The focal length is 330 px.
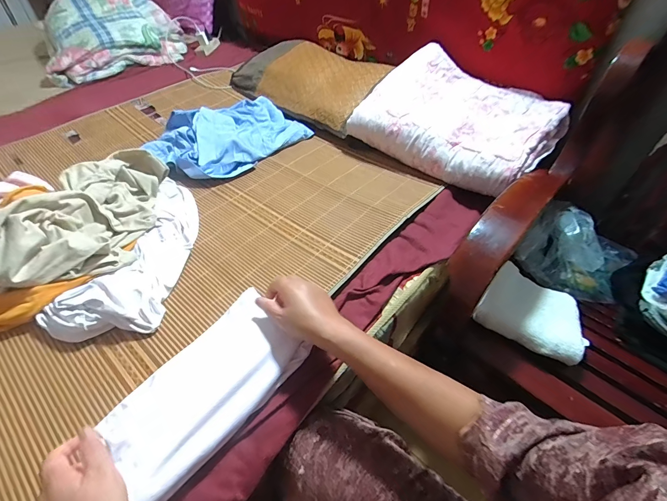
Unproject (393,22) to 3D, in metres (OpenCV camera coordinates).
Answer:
(0.182, -0.689, 1.009)

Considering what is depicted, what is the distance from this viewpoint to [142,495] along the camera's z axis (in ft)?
1.16

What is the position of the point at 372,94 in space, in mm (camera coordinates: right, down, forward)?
(102, -404, 867)

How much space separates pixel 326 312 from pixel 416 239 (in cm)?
29.2

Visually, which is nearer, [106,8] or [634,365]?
[634,365]

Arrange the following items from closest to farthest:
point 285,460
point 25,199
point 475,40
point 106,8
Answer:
point 285,460, point 25,199, point 475,40, point 106,8

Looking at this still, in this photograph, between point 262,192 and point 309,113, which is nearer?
point 262,192

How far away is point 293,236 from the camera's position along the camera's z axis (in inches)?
27.15

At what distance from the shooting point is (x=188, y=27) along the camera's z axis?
1.48m

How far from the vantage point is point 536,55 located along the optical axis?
2.776ft

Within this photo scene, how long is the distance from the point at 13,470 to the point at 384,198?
720mm

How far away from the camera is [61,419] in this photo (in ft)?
1.48

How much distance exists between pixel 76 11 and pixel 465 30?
1398 millimetres

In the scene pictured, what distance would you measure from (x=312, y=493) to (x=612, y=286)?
0.81m

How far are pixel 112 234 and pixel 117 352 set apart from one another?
0.870 ft

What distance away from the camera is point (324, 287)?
59.9cm

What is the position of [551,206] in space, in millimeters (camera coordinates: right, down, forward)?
(518, -105, 795)

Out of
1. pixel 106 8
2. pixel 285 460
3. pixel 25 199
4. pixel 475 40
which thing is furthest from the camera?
pixel 106 8

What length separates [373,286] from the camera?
1.948ft

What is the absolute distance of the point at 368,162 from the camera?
2.930ft

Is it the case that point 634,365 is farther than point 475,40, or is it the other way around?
point 475,40

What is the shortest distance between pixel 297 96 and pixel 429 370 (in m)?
0.89

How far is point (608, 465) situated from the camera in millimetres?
228
